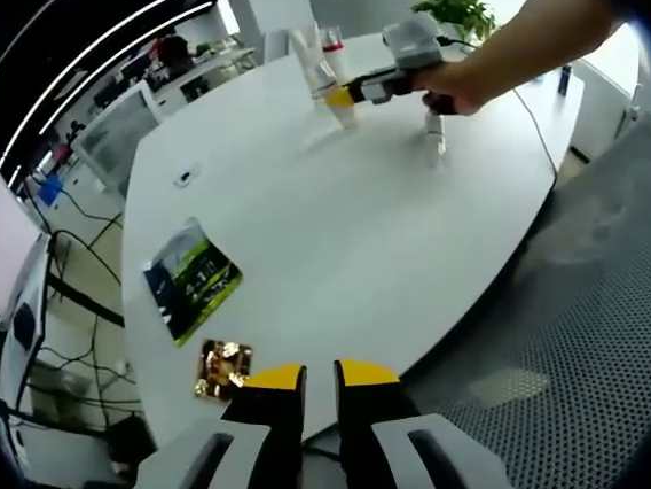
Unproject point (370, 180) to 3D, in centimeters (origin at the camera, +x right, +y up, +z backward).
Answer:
(5.6, 7.8, -28.9)

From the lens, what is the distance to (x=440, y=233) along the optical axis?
0.753 feet

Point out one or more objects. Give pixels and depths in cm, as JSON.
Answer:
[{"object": "green sachet", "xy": [189, 279], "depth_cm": 25.9}, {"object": "small gold packet", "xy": [222, 370], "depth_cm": 19.5}]

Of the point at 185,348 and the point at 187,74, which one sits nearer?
the point at 185,348

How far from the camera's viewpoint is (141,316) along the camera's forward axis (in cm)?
24.9

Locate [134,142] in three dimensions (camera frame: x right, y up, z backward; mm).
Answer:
(-887, 482, -800)

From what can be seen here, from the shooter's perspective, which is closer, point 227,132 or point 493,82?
point 493,82

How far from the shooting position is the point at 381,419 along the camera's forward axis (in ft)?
0.207

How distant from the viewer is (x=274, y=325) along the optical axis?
0.213 metres

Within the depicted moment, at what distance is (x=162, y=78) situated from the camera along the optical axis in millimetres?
2539

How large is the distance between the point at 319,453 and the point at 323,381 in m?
0.066

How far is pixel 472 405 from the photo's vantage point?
0.137 metres

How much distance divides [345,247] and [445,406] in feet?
0.582

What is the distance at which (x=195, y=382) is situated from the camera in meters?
0.191

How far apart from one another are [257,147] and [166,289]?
0.916ft

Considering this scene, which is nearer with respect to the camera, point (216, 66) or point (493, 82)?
point (493, 82)

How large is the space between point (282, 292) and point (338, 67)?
1.324ft

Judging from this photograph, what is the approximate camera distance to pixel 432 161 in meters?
0.289
